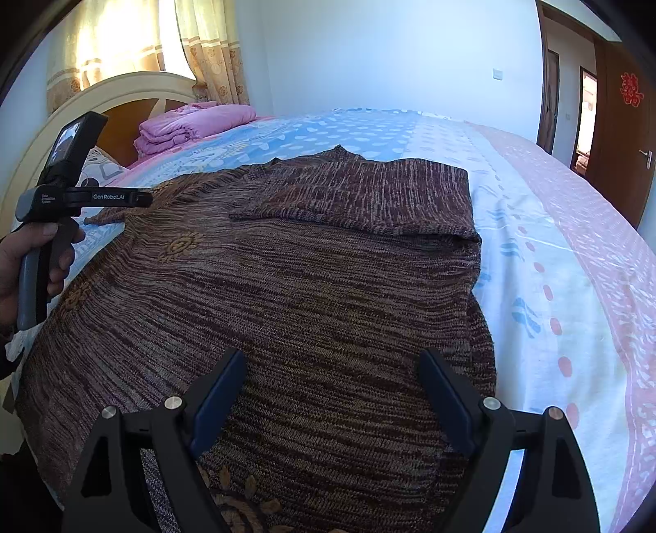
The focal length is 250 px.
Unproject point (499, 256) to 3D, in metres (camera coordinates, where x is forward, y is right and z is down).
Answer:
(0.159, 0.128, -0.019)

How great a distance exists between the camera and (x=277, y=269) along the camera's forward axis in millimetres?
160

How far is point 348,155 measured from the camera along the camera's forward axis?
31.5 centimetres

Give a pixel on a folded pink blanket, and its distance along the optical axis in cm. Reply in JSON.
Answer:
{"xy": [193, 123], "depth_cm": 81.0}

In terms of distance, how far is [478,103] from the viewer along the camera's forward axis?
4.438 ft

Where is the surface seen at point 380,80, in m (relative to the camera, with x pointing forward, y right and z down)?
(1.521, 0.415, -1.628)

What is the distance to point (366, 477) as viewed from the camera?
0.07m

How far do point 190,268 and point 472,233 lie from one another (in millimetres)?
207

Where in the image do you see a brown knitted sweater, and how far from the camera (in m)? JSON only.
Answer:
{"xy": [312, 287], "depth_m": 0.146}

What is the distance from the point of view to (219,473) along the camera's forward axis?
2.96 inches

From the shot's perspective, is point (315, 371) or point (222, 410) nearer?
point (222, 410)

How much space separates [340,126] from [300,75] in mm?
1761

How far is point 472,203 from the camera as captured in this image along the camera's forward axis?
0.743ft

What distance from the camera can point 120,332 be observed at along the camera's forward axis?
12.8 centimetres

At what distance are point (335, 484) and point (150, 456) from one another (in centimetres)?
8.7

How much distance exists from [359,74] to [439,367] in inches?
89.25

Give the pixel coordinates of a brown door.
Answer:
(627,135)

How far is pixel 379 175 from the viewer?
0.26 m

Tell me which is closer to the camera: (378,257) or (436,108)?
(378,257)

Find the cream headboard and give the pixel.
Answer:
(135, 86)

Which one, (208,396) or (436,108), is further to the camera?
(436,108)
